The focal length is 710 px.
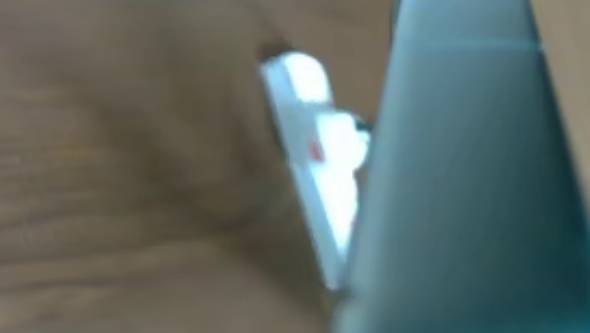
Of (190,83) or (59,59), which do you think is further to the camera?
(190,83)

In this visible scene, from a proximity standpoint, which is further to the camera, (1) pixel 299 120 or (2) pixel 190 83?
(1) pixel 299 120

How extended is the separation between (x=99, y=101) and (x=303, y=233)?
209 mm

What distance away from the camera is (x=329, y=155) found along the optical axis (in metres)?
0.587

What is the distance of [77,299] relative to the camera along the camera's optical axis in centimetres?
43.0

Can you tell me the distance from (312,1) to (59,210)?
36.9 centimetres

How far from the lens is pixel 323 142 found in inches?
22.91

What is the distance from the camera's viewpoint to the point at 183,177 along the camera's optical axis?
0.521 metres

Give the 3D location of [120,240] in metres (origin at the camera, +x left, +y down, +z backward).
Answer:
(0.104, 0.047, -0.466)

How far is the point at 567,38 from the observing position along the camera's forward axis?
2.906 feet

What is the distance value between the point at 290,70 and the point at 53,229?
0.249m

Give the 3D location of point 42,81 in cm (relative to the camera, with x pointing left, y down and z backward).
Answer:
(14.2, -4.8, -45.2)

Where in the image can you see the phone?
(471,220)

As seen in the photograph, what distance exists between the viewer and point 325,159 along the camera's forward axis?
23.13 inches

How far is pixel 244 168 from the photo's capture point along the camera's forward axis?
0.573 metres

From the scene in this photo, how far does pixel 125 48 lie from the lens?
50.8 cm

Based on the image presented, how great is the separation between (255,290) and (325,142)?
0.130 metres

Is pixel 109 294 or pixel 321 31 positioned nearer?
pixel 109 294
